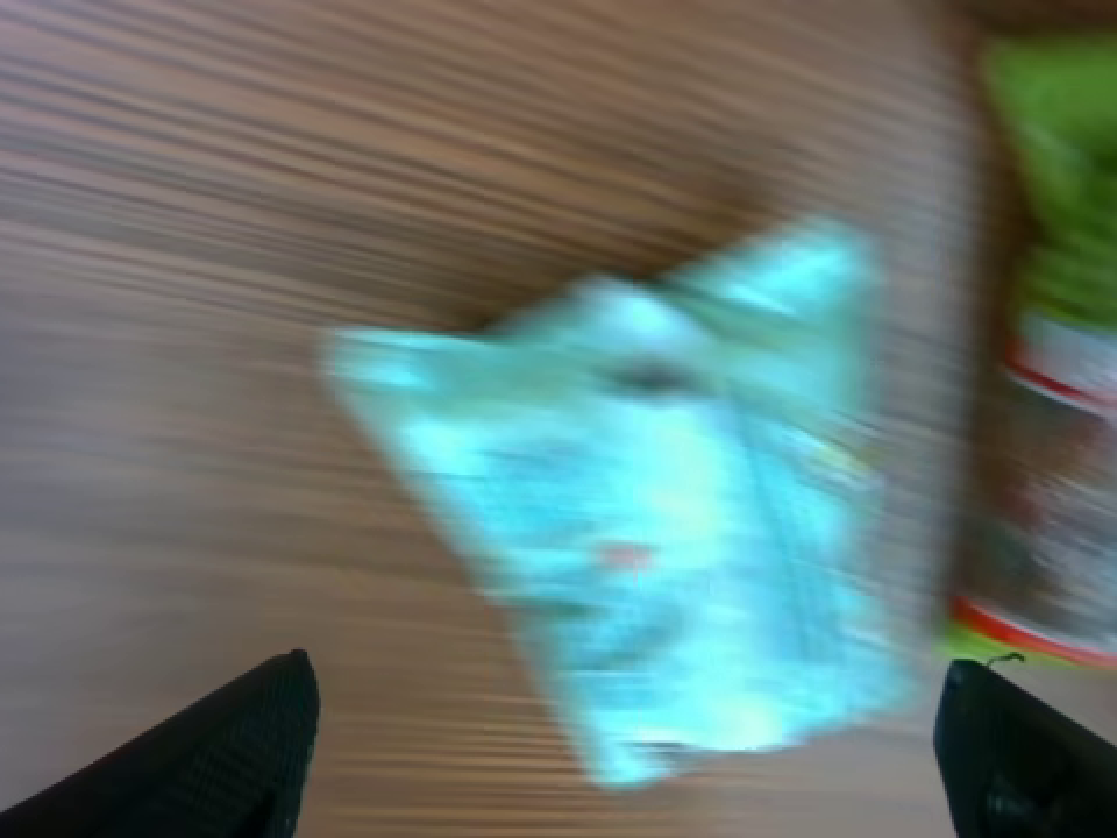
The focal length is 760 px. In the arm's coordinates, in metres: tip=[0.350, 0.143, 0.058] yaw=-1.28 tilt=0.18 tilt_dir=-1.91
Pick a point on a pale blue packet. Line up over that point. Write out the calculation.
Pale blue packet: at (629, 443)
Where the gripper would land: (579, 424)
Offset right in the image ≈ 0.010 m
Offset up in the image ≈ -0.005 m
Image right, in the arm's axes = (cos(yaw), sin(yaw)) = (cos(-1.28), sin(-1.28)) = (0.287, -0.958)
Image up, in the arm's axes = (-sin(yaw), cos(yaw)) = (0.958, 0.287)
Move = offset right × image right + offset up × image up = 0.010 × (0.287, -0.958) + (-0.005) × (0.958, 0.287) = (-0.002, -0.011) m
Goal = tip + move = (0.350, 0.143) + (-0.002, -0.011) = (0.348, 0.132) m
Distance to move = √((-0.002)² + (-0.011)²) = 0.011 m
Already lined up (within 0.02 m)? 0.011 < 0.02, so yes
